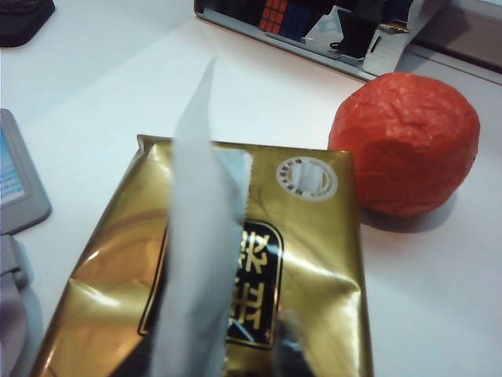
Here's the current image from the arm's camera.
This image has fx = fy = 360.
The sideways correction needed to align the end effector with the orange ball is 7.5 cm to the right.
The sideways correction needed to align the end effector with the tissue box at (299, 318) is 2.2 cm to the right.
The gripper's vertical error to the orange ball, expressed in its own frame, is 2.1 cm up.
Along where the gripper points, the separation between its tips and the orange ball is 8.8 cm.
To be level with the tissue box at (299, 318), the gripper must still advance 0.8 cm.
